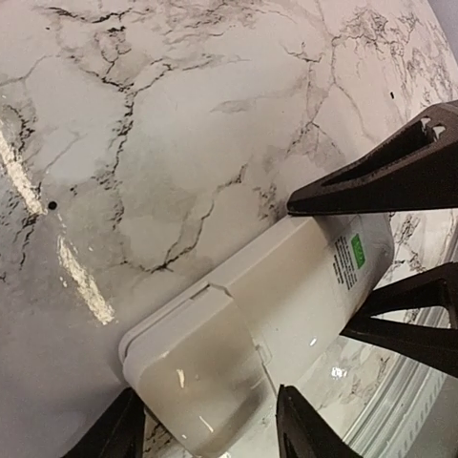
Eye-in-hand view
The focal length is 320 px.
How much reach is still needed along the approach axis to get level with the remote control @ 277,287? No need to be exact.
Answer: The axial distance from the jaws to the remote control @ 277,287 is 0.02 meters.
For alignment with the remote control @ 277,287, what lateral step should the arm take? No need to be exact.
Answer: The side offset from the fingertips to the remote control @ 277,287 works out to 0.02 meters to the right.
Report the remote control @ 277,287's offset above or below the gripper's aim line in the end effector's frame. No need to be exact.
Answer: The up/down move of the end effector in its own frame that lines it up with the remote control @ 277,287 is 0.03 meters up.
